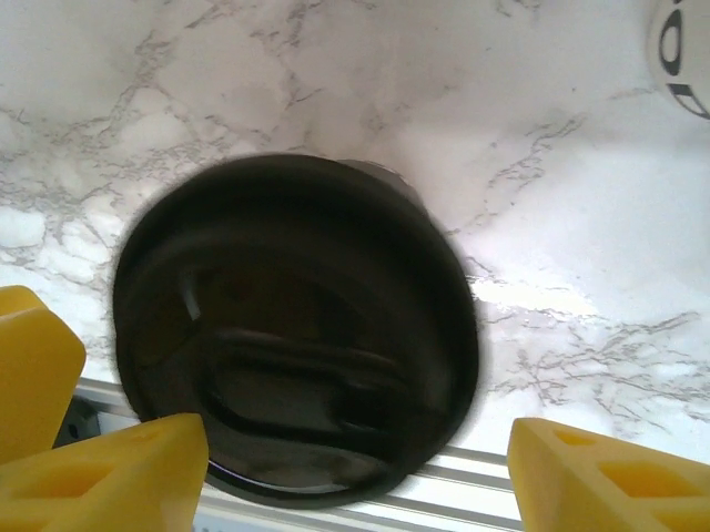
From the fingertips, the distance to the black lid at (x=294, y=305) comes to 35 mm.
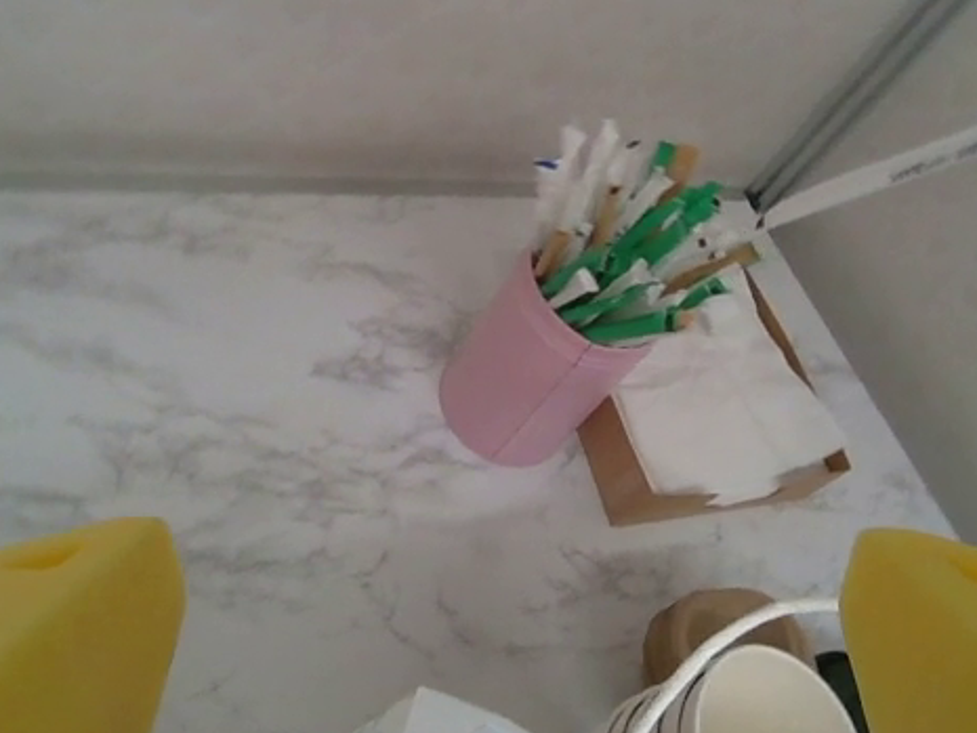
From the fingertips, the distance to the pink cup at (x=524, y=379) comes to 432 mm.
